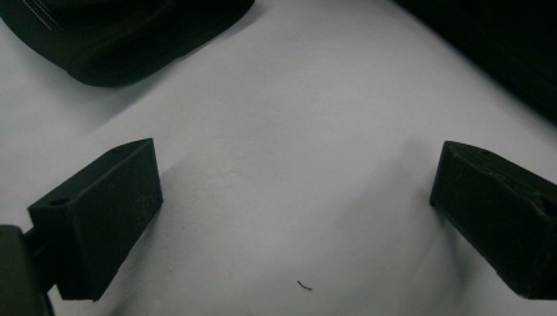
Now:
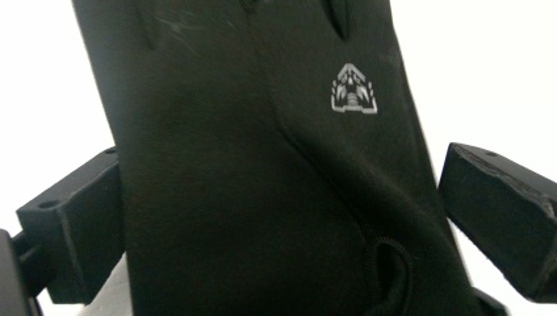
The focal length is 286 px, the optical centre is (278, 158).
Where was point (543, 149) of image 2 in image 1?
out of view
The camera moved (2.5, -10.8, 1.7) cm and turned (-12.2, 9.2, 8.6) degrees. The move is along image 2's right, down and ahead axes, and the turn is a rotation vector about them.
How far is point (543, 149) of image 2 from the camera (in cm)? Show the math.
Same point in image 1: out of view, so can't triangulate
Depth ≈ 12.5 cm
